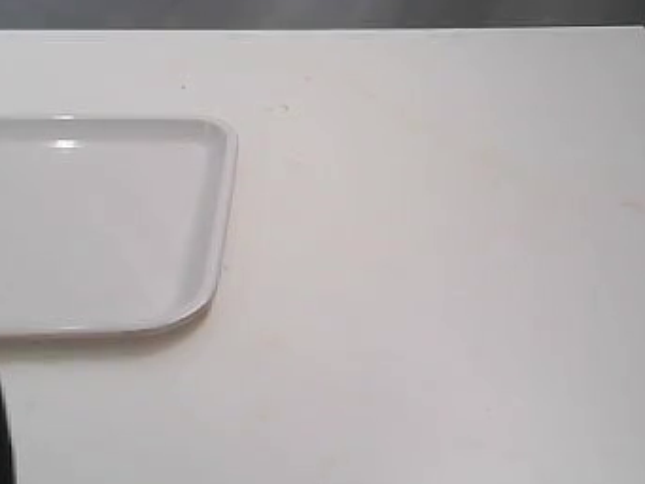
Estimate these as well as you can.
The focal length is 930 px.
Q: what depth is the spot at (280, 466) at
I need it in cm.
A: About 36.2 cm.
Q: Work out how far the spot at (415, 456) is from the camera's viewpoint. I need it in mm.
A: About 365 mm.
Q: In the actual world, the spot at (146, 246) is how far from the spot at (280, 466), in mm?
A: About 158 mm.
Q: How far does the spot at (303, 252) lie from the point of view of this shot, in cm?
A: About 47.3 cm.
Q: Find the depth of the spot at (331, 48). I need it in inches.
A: About 26.8 in.
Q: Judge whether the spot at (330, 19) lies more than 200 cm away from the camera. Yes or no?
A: No.
